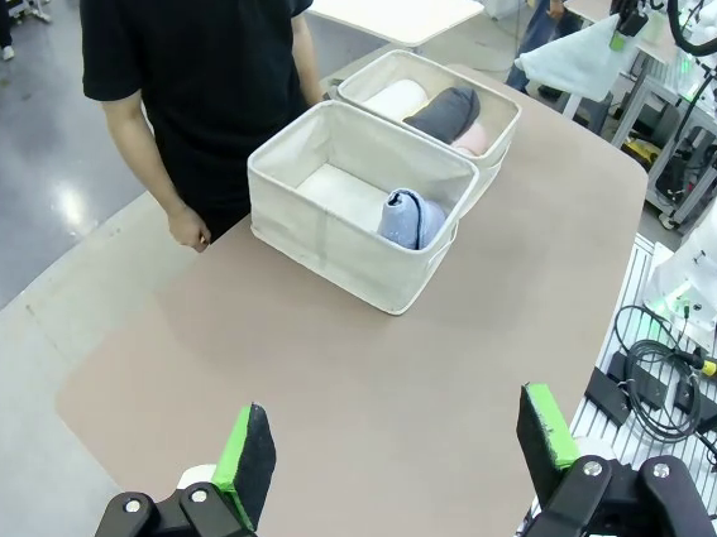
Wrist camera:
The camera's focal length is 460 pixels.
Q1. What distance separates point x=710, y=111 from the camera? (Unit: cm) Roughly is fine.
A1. 173

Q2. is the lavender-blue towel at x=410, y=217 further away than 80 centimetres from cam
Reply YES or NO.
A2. NO

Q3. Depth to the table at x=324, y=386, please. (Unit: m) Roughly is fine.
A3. 0.58

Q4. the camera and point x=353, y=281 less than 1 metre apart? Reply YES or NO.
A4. YES

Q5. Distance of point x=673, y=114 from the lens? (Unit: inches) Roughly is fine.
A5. 93

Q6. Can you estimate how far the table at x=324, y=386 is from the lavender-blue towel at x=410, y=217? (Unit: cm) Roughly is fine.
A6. 24

